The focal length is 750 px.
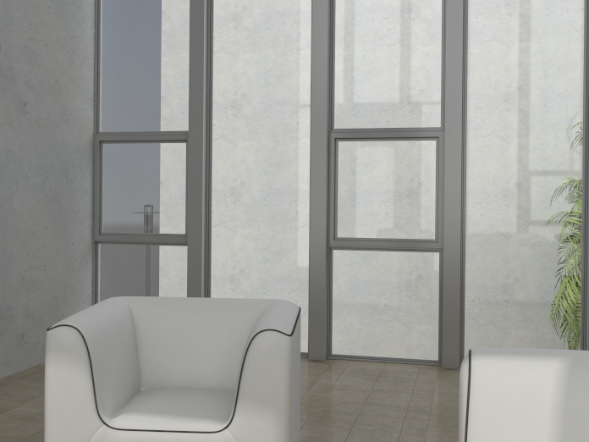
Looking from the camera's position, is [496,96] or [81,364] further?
[496,96]

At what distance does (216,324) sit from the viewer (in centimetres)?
296

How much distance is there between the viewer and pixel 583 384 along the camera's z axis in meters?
1.94

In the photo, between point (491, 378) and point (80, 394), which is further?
point (80, 394)

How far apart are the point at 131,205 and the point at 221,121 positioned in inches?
37.3

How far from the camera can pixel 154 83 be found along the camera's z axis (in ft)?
18.5

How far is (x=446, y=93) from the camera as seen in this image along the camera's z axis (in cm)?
503

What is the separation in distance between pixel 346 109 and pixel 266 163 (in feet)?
2.29

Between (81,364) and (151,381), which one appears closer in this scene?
(81,364)

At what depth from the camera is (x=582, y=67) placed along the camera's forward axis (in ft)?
16.2

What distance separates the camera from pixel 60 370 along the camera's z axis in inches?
96.3

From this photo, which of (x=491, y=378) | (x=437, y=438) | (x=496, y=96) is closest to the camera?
(x=491, y=378)

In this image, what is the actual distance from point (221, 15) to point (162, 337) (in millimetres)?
3213

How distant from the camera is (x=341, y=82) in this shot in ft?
17.4

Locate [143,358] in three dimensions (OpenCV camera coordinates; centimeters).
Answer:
(-59, 54, 295)

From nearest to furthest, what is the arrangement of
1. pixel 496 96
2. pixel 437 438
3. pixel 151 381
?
pixel 151 381 < pixel 437 438 < pixel 496 96

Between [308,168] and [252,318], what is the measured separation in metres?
2.53

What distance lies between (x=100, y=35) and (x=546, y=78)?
328 centimetres

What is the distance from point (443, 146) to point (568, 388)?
332 centimetres

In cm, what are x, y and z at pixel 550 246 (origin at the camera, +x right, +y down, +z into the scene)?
(170, 17, 502)

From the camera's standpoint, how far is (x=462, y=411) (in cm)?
201

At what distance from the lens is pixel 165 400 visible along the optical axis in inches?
106

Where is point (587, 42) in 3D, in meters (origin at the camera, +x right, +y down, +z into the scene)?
(1.91, -1.16, 4.91)
